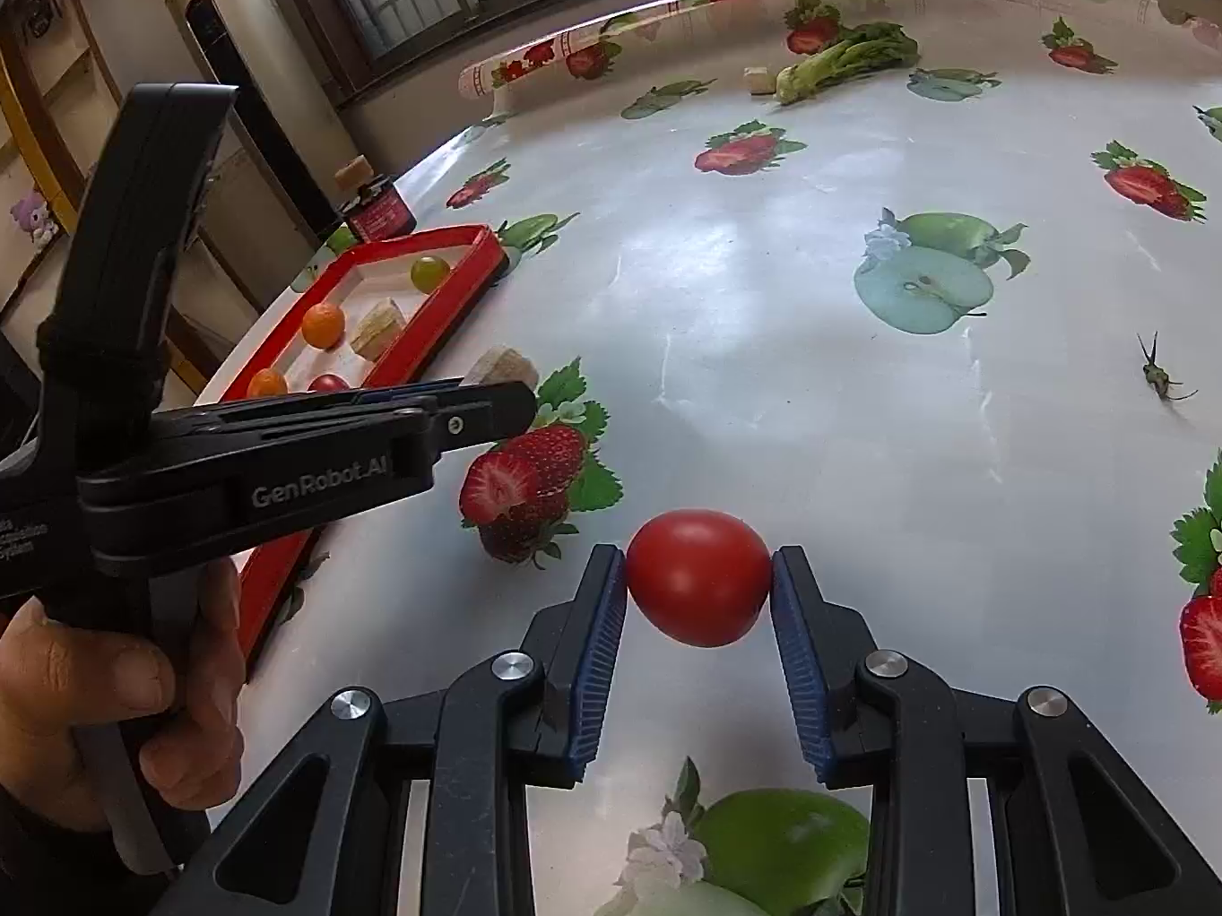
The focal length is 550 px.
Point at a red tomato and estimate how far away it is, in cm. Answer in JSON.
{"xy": [697, 568], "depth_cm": 11.0}
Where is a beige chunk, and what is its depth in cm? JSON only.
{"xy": [498, 366], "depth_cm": 18.5}
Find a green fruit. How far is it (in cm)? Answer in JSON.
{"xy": [781, 847], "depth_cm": 10.8}
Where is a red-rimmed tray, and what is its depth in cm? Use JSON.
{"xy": [368, 272], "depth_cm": 39.9}
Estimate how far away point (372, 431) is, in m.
0.098
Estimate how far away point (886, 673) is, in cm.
7.2
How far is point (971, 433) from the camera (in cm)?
16.8
